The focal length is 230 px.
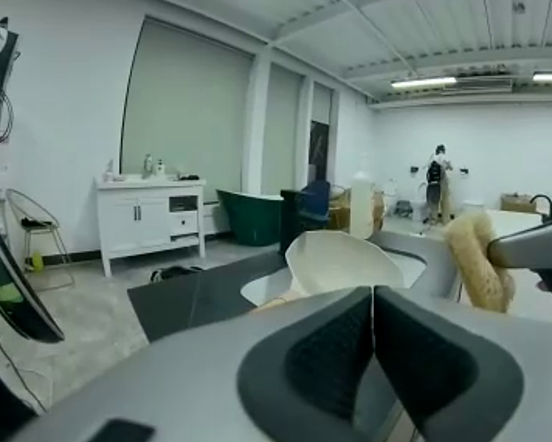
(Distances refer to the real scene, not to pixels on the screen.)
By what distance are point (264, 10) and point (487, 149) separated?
4522 millimetres

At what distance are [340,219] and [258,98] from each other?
2.116m

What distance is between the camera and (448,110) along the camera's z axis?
3.443 metres

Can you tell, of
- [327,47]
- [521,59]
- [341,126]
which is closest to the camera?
[521,59]

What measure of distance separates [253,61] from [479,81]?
3.849m

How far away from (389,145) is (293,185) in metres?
2.534

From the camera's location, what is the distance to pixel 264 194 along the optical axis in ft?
12.454

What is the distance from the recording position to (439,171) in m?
3.439

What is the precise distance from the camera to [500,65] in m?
1.989

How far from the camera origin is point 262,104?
329.9 centimetres

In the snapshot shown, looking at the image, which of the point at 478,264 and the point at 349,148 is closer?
the point at 478,264

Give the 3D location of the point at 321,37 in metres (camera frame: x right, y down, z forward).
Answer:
(0.481, -2.674, 2.782)

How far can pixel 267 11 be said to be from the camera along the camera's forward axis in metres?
2.371

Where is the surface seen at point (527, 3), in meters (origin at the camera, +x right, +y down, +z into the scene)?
(2.317, -2.170, 0.738)

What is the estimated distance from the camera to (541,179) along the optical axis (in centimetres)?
228.0

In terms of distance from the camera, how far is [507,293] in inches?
4.95

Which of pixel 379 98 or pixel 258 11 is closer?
pixel 258 11

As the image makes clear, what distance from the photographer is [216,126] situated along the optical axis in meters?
3.142

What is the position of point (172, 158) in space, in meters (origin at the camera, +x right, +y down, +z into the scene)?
(-1.285, -0.701, 2.903)

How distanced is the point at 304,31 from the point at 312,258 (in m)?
3.079

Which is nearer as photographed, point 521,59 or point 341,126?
point 521,59

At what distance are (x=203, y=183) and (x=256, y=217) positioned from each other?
71.4 centimetres

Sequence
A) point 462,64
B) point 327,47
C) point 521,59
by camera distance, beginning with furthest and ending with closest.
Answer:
point 327,47, point 462,64, point 521,59
